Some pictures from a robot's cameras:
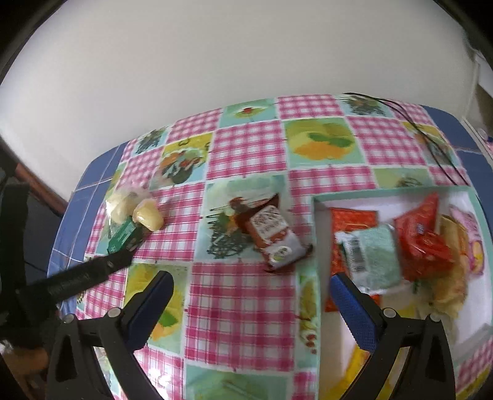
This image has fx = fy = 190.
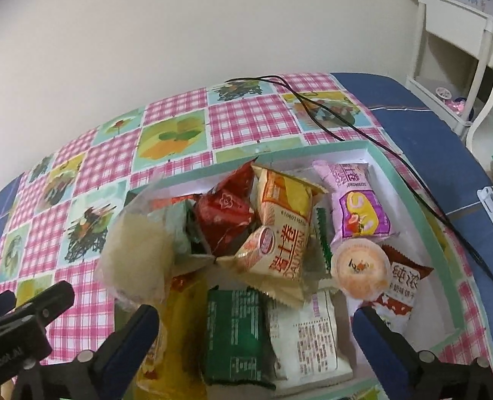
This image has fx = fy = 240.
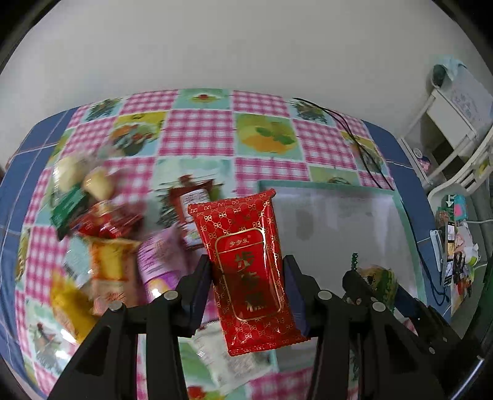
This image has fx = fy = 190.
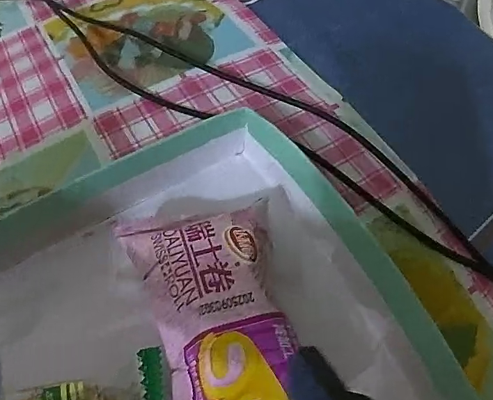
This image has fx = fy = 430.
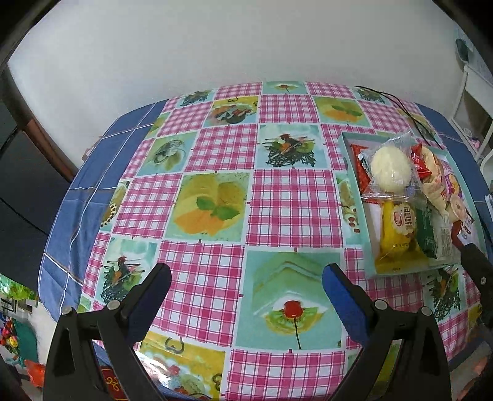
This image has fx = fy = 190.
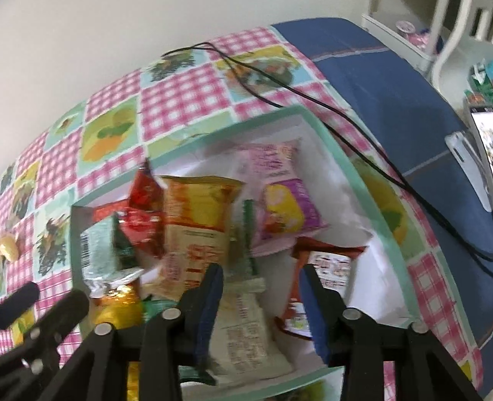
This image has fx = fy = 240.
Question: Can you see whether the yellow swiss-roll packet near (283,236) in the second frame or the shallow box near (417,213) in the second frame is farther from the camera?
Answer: shallow box

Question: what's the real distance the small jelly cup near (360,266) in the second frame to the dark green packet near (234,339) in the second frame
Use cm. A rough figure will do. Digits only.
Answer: 11

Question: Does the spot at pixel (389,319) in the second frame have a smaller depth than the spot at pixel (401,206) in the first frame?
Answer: Yes

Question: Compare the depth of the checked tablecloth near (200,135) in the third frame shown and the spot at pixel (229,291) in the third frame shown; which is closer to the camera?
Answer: spot at pixel (229,291) in the third frame shown

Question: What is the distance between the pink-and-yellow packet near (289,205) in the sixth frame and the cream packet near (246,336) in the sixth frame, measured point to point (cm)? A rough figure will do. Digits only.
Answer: 10

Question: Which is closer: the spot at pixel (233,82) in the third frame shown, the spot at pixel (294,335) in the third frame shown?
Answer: spot at pixel (294,335) in the third frame shown

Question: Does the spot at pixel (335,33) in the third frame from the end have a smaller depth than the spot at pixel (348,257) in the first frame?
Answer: No

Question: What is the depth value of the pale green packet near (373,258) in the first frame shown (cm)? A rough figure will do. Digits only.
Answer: 14

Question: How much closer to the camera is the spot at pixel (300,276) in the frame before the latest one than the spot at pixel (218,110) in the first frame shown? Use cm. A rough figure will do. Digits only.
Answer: 17

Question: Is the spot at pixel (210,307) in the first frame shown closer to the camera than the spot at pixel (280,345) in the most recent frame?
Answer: No

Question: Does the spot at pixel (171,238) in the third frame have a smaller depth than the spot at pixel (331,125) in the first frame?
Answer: Yes

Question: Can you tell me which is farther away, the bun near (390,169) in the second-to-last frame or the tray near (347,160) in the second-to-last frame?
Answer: tray

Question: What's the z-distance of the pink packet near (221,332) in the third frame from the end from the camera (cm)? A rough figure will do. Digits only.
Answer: 13

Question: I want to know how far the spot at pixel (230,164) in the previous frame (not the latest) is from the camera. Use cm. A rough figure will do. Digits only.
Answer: 31

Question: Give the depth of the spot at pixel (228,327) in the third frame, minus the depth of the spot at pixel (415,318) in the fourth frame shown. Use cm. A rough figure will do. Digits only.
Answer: -5

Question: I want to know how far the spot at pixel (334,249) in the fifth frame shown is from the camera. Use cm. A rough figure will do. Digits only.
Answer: 21

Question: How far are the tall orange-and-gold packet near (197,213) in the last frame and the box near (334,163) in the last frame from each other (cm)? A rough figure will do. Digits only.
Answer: 14

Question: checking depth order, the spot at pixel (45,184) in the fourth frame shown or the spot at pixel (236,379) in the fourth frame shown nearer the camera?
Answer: spot at pixel (236,379) in the fourth frame shown

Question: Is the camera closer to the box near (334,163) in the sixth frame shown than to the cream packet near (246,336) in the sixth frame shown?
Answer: No

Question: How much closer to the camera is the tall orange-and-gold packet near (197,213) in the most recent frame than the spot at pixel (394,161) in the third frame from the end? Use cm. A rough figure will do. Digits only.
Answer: 7

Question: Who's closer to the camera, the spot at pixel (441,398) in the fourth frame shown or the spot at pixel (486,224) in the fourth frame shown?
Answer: spot at pixel (441,398) in the fourth frame shown

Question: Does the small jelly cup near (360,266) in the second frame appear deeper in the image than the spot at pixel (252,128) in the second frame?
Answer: No

